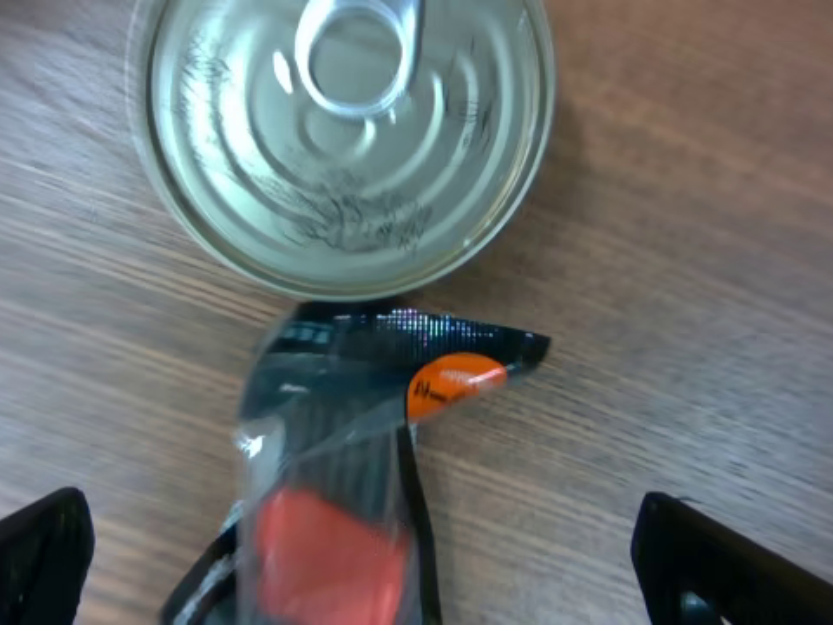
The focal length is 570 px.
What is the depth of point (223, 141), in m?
0.106
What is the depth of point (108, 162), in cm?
13.8
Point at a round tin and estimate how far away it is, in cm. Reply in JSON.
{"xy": [342, 118], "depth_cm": 10.5}
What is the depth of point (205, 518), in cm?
14.5
